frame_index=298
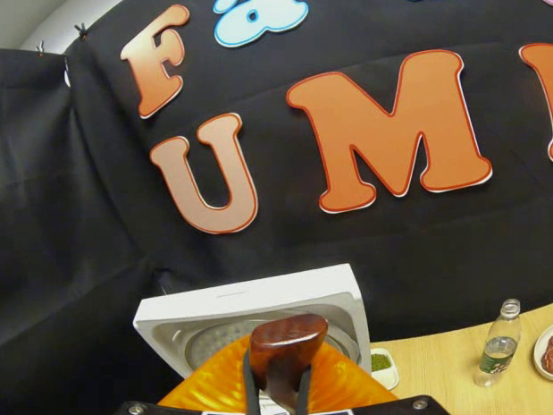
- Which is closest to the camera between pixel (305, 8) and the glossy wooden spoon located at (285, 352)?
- the glossy wooden spoon located at (285, 352)
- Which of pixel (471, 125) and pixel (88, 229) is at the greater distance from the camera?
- pixel (88, 229)
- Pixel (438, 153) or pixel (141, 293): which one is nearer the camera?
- pixel (438, 153)
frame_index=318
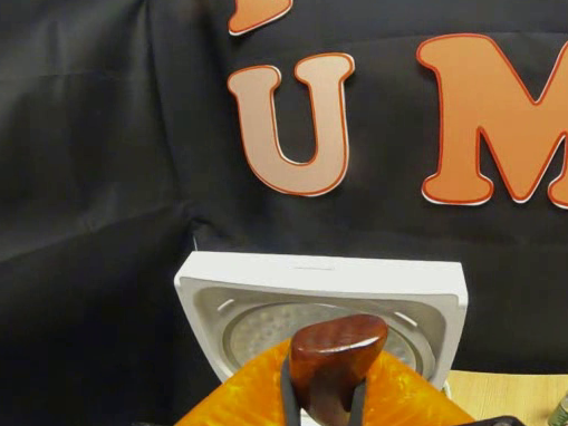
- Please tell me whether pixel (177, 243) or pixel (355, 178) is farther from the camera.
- pixel (177, 243)
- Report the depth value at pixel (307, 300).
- about 25.4 cm
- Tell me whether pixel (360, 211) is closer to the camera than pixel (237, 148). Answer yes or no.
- yes
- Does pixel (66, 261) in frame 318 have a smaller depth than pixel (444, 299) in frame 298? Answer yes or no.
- no
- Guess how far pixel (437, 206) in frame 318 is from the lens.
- about 56.3 cm
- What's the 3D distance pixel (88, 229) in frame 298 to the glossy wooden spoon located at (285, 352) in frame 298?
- about 84.3 cm
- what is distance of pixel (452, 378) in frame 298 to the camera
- about 37.9 cm
